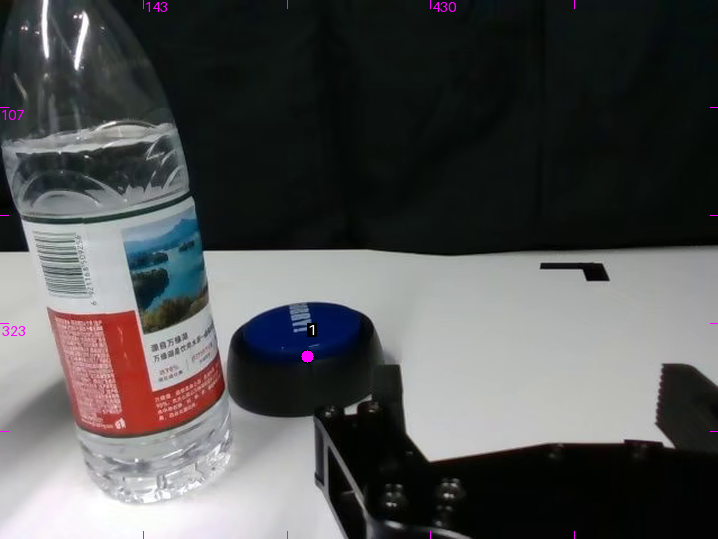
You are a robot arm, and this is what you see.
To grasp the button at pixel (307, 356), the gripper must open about 82 mm.
